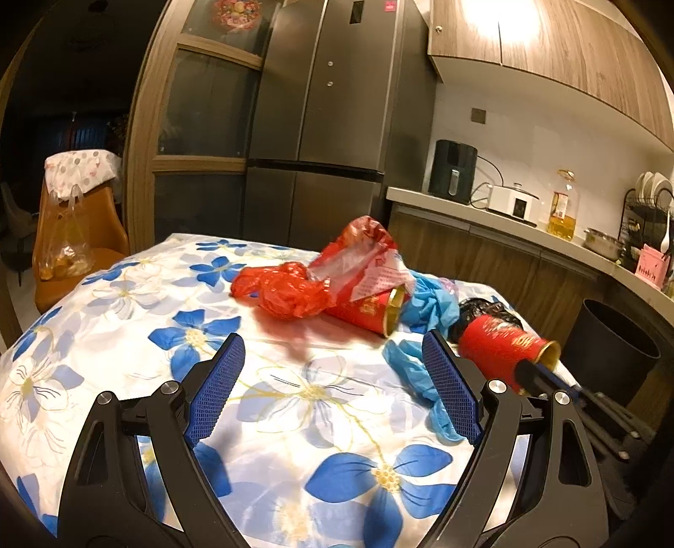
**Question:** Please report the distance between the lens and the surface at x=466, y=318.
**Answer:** Around 259 mm.

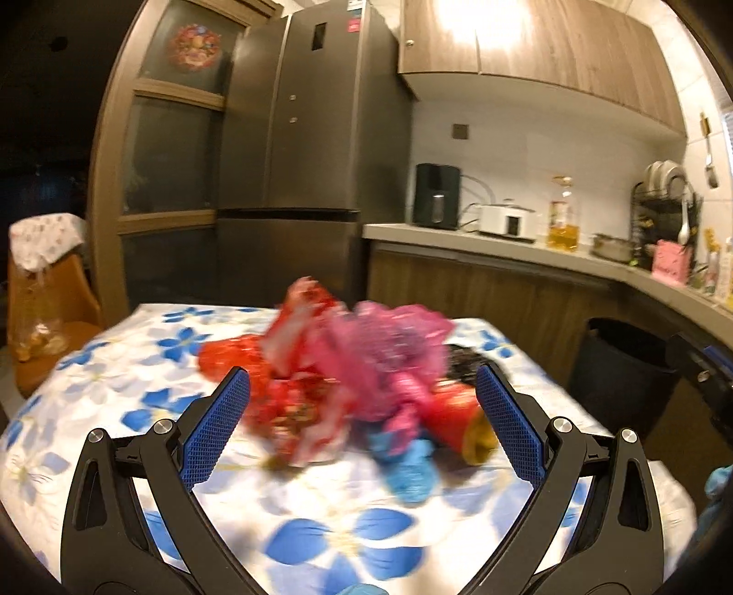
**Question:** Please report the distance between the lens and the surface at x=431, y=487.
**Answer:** Around 168 mm.

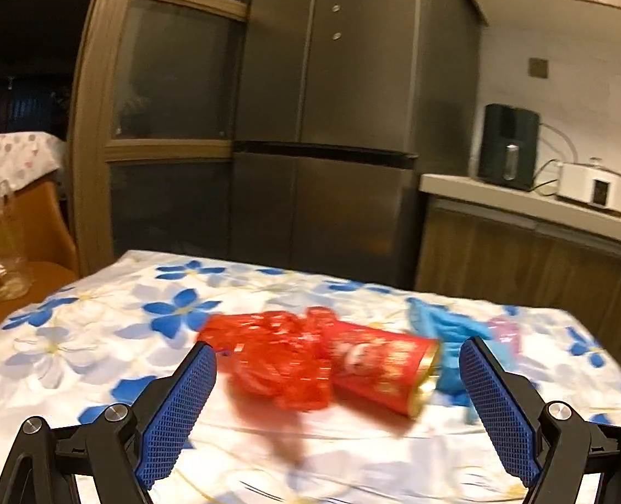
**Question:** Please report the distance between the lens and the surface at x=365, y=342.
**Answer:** Around 229 mm.

